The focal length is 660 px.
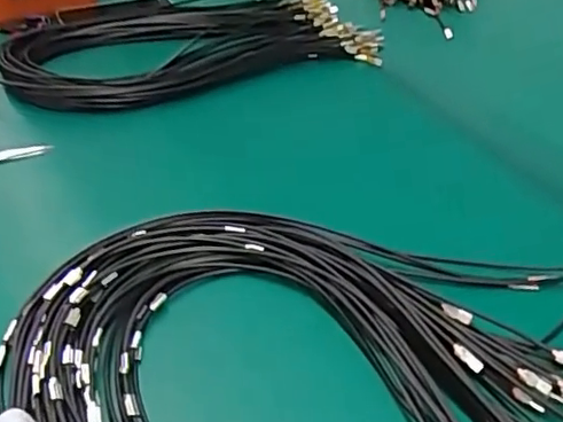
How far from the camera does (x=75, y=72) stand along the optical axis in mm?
777

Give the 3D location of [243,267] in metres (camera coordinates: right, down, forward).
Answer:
(-0.032, 0.048, 0.553)

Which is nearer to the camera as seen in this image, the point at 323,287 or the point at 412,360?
the point at 412,360

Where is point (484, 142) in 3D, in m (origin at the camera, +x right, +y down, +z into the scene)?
(0.286, -0.096, 0.948)

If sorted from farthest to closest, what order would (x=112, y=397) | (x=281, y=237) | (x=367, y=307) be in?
(x=281, y=237) > (x=367, y=307) > (x=112, y=397)

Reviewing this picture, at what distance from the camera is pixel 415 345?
481 millimetres

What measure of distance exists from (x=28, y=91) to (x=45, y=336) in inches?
15.37

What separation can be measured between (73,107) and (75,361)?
37.9 centimetres

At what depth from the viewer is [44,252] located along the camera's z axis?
2.807 ft

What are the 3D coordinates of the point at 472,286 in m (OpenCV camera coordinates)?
(0.160, 0.063, 0.556)

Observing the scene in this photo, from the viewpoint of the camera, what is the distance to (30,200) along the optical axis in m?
0.821

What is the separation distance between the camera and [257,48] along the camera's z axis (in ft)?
2.908

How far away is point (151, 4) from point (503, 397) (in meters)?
0.783

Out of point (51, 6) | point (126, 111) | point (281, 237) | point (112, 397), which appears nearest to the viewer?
point (112, 397)

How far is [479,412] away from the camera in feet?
1.467

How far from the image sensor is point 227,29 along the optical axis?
93.5 cm

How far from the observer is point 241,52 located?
881 millimetres

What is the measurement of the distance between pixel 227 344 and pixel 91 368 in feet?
0.387

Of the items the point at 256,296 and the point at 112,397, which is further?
the point at 256,296

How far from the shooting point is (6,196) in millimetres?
815

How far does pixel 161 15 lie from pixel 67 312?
57.7 cm

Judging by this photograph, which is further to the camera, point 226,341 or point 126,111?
point 126,111

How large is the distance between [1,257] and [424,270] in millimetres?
560
